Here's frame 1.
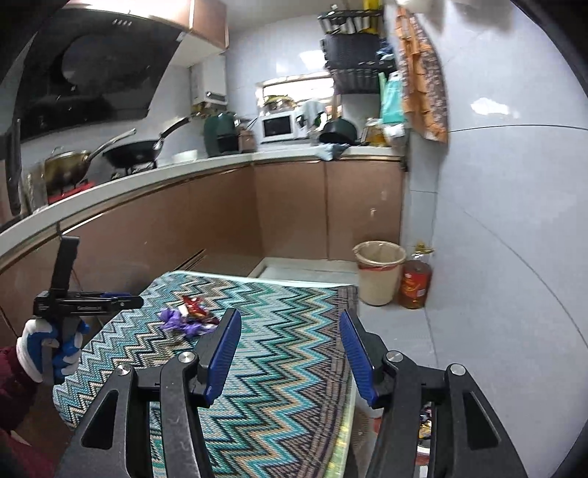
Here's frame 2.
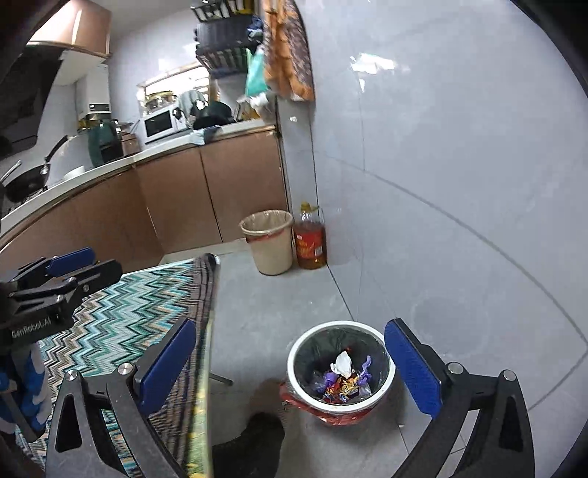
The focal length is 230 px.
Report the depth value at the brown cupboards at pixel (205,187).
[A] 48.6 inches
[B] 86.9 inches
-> A
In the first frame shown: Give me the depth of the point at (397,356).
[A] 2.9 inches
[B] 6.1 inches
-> A
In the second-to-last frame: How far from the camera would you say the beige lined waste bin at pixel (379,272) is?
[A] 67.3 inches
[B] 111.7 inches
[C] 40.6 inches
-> C
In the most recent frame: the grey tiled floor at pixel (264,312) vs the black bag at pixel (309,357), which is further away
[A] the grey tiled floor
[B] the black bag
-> A
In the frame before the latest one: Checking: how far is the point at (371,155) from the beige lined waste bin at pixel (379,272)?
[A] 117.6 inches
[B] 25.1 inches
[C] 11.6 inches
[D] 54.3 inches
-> B
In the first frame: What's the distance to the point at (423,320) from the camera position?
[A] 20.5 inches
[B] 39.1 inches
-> B
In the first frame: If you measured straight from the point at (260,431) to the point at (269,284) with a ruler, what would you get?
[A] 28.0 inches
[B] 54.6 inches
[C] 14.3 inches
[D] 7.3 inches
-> C
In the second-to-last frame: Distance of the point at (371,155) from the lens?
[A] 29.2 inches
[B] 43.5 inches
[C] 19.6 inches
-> B
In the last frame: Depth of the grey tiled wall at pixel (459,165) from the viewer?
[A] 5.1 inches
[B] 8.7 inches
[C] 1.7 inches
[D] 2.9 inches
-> B
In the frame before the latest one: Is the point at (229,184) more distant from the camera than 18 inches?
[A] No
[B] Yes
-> B
